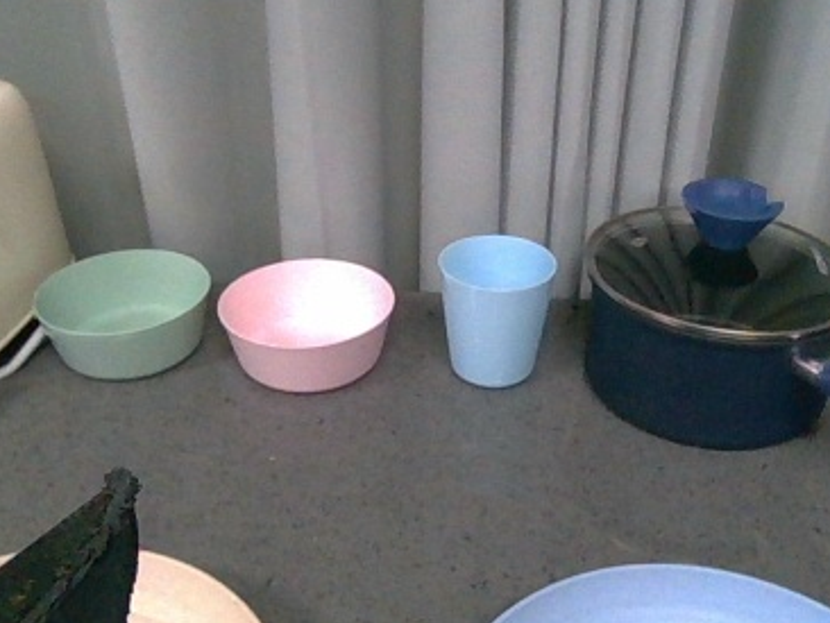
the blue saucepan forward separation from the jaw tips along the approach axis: 35.8 cm
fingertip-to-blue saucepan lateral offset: 15.5 cm right
